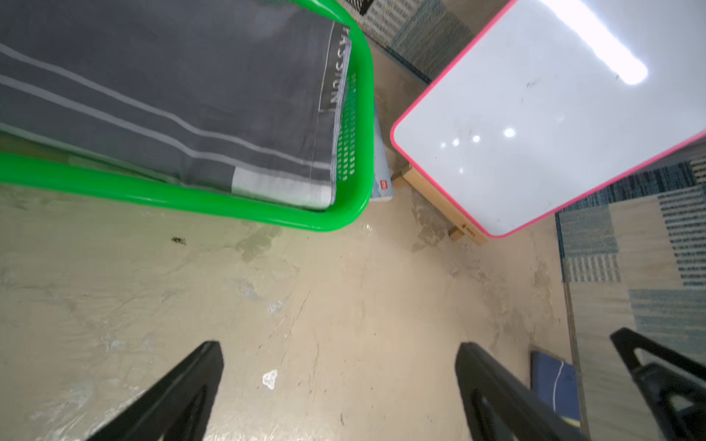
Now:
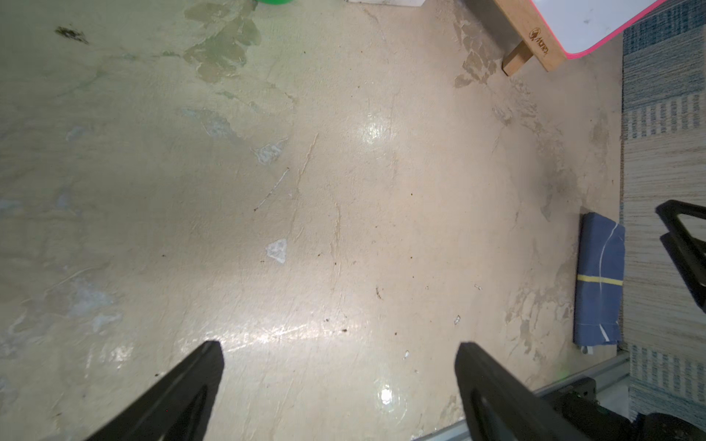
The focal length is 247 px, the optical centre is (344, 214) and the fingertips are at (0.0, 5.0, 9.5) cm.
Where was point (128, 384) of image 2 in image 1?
out of view
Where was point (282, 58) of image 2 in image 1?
[293, 243]
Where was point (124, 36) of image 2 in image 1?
[205, 238]
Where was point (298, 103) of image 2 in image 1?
[299, 271]
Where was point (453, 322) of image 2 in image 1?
out of view
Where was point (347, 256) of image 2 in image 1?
[320, 385]
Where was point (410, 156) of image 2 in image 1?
[375, 304]
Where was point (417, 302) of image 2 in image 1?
[375, 430]
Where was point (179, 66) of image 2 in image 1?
[231, 253]
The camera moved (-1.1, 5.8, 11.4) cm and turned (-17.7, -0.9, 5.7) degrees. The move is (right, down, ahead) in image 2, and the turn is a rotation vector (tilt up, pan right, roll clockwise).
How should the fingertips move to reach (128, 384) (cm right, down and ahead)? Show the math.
Match in image 1: out of view, so can't triangulate
Depth ≈ 14.6 cm
Right of the camera ≈ -12.8 cm
Down from the camera ≈ 9.5 cm
Offset = (right, down, depth) - fingertips = (-12.8, 9.5, 14.6) - (0.0, 5.0, 9.5) = (-12.8, 4.5, 5.1) cm
Between the fingers? no
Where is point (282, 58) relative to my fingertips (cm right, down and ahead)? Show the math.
Match in image 1: (293, 243)
Lens distortion: small, but non-square pixels can throw off triangulation
Depth ≈ 19.1 cm
Right of the camera ≈ -4.7 cm
Down from the camera ≈ -11.3 cm
Offset = (right, down, depth) - fingertips = (-4.7, -11.3, 19.1) - (0.0, 5.0, 9.5) = (-4.7, -16.3, 9.6) cm
Between the fingers? no
